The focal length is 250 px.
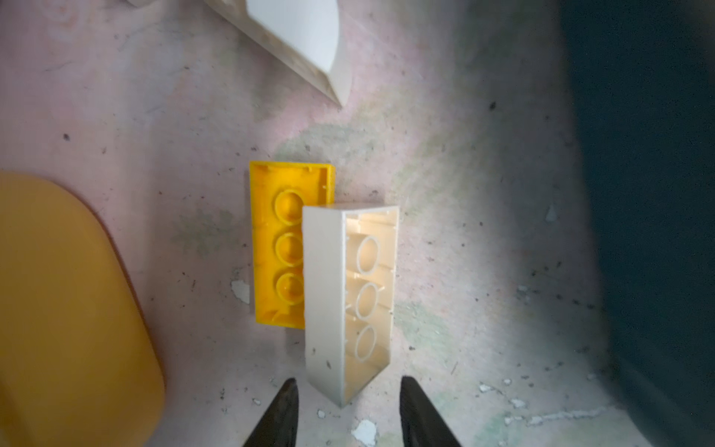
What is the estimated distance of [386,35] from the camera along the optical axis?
9.2 cm

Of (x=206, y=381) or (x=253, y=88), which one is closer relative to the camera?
(x=253, y=88)

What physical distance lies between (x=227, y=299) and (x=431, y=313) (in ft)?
0.318

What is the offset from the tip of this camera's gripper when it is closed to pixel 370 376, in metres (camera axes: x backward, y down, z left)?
(0.005, -0.006, -0.008)

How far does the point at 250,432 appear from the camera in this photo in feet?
0.458

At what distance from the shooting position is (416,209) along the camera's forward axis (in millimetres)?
103

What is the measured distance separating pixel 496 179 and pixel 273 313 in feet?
0.334

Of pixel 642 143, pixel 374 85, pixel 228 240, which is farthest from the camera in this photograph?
pixel 228 240

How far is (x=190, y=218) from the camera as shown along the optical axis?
0.117 meters

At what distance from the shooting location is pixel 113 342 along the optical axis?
106mm

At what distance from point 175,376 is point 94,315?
57 millimetres

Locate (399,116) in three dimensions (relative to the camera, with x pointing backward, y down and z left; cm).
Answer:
(-9.7, -4.5, -1.9)

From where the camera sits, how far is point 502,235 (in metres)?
0.101

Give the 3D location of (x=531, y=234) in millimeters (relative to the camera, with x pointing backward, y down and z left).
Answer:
(-99, -3, -72)

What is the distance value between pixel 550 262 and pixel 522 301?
1.8cm

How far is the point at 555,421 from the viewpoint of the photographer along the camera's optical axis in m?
0.115

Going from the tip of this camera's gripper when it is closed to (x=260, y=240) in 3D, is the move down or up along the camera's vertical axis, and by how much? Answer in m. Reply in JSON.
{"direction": "up", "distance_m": 0.051}

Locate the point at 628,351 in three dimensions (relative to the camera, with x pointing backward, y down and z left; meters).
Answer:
(-0.095, 0.038, -0.106)

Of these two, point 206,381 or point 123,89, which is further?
point 206,381

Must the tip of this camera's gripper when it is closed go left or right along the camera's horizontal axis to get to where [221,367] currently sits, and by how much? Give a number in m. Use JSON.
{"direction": "left", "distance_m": 0.067}

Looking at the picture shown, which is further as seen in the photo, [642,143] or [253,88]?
[253,88]

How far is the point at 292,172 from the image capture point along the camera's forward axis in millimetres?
93

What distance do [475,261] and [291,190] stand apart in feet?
0.260

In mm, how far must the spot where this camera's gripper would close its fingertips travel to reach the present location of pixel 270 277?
49

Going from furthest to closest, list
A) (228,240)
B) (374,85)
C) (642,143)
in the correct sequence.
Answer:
(228,240)
(374,85)
(642,143)

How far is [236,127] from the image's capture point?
10.6 cm

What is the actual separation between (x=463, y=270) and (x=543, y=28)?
3.31 inches
